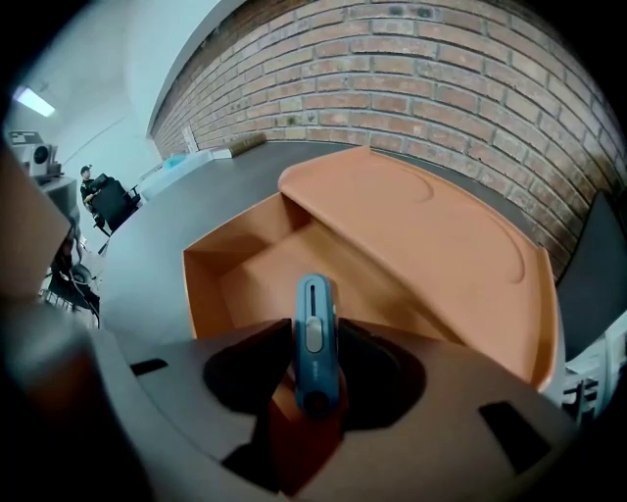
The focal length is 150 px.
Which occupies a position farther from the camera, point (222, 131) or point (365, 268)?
point (222, 131)

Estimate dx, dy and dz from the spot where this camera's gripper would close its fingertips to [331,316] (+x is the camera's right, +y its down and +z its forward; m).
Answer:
(0.021, -0.002, -0.002)

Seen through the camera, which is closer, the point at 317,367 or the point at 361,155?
the point at 317,367

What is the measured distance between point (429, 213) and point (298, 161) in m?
0.37

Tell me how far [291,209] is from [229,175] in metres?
0.35

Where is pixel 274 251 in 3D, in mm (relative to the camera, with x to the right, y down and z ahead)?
(-44, 4, 165)

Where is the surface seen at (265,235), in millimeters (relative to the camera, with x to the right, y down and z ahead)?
(-52, -14, 155)

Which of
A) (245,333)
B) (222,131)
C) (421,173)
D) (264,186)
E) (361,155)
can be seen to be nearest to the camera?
(245,333)

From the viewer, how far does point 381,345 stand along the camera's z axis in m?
0.06

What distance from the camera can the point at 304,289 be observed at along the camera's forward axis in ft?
0.37

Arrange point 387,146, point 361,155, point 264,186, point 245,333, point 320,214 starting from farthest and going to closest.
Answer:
point 387,146, point 264,186, point 361,155, point 320,214, point 245,333

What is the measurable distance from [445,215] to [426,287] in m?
0.07

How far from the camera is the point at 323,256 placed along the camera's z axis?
15.5cm

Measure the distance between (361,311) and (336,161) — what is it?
0.499 ft

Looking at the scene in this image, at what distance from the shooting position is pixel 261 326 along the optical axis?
3.16 inches

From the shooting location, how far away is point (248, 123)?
0.57m

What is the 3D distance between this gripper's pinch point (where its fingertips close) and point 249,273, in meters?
0.08

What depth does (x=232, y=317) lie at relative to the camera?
0.405ft

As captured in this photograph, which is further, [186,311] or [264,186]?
[264,186]

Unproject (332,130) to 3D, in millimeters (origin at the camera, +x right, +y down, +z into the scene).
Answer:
(66, -406, 430)

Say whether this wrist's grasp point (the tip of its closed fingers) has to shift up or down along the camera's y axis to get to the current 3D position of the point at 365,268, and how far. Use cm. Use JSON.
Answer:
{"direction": "up", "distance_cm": 3.4}

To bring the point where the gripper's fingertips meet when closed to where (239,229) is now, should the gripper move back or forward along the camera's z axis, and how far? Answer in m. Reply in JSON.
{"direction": "forward", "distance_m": 0.027}

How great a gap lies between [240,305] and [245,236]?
2.69 inches

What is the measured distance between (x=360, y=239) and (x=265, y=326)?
0.254 feet

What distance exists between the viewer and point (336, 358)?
0.296 ft

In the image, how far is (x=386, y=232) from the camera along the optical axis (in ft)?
0.28

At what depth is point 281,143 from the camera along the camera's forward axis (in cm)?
53.9
